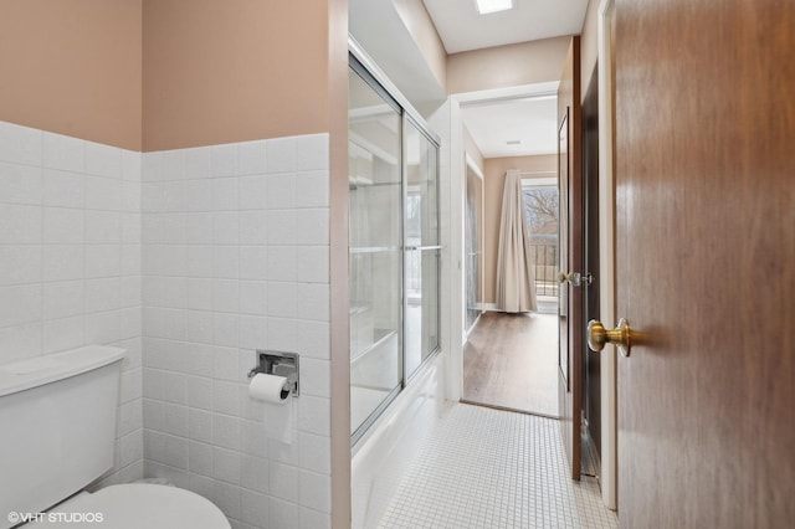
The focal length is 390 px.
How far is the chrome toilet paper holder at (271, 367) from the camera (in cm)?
118.2
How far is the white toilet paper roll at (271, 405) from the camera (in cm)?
115.4
